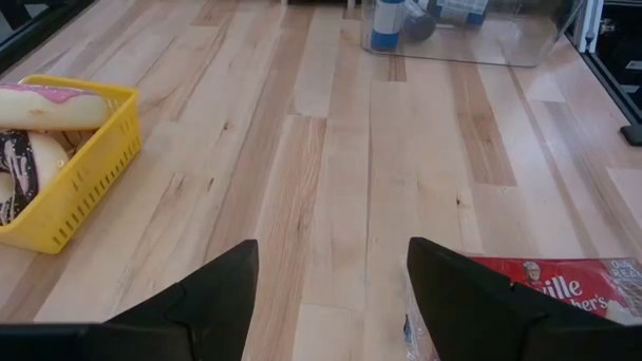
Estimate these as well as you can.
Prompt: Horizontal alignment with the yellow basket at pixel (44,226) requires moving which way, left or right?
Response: Left.

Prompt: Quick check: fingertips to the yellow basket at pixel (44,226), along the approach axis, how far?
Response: Approx. 116 millimetres.

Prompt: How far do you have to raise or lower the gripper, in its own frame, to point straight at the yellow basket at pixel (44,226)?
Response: Down 46 millimetres.

